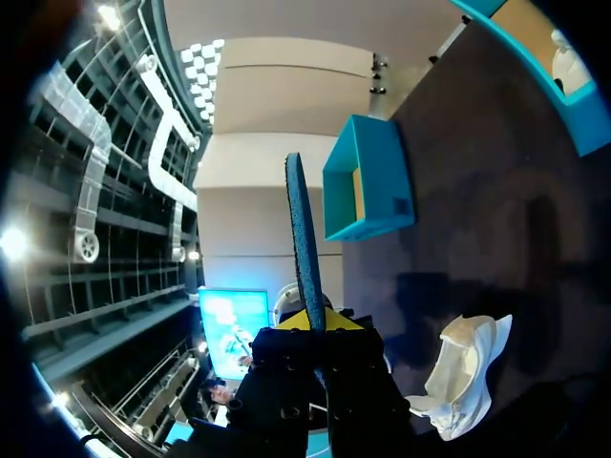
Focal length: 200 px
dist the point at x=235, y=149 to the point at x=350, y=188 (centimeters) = 149
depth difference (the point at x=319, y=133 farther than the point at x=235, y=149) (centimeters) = 29
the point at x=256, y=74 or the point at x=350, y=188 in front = point at x=350, y=188
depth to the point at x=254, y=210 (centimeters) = 173
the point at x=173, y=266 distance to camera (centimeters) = 557
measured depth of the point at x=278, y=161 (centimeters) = 178
